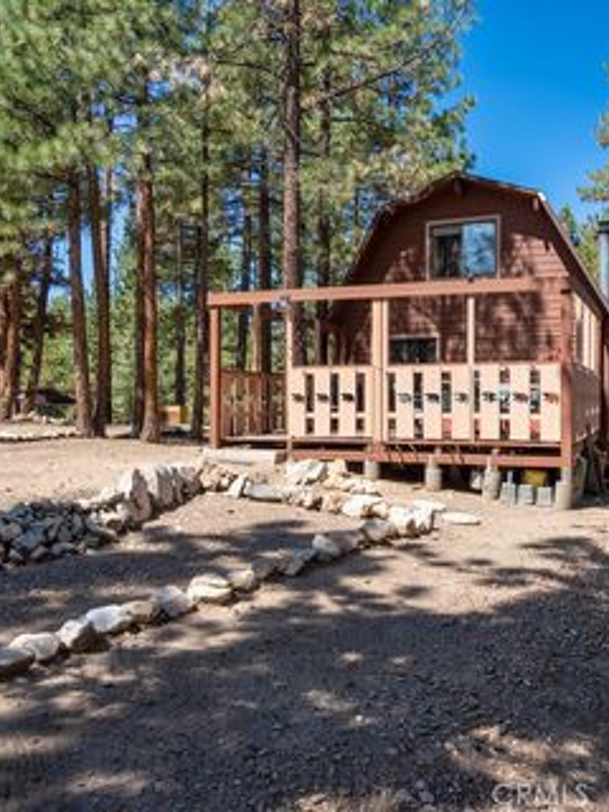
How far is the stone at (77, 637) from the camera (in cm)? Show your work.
Edges: (56, 635), (103, 636)
True size ≈ 26.8 cm
Size in pixels = √((103 - 56)² + (636 - 635)²) = 47 px
Focal length ≈ 700 px
Depth = focal length · true size / size in pixels = 700 · 26.8 / 47 = 399.1 cm
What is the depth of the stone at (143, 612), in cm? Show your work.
Edges: (125, 609), (159, 609)
True size ≈ 21.4 cm
Size in pixels = 159 - 125 = 34 px
Depth = focal length · true size / size in pixels = 700 · 21.4 / 34 = 440.6 cm
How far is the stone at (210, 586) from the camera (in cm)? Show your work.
Edges: (186, 588), (233, 589)
True size ≈ 33.0 cm
Size in pixels = √((233 - 186)² + (589 - 588)²) = 47 px
Depth = focal length · true size / size in pixels = 700 · 33.0 / 47 = 491.5 cm
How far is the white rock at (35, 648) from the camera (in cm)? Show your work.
Edges: (9, 646), (60, 642)
True size ≈ 28.5 cm
Size in pixels = √((60 - 9)² + (646 - 642)²) = 51 px
Depth = focal length · true size / size in pixels = 700 · 28.5 / 51 = 391.2 cm
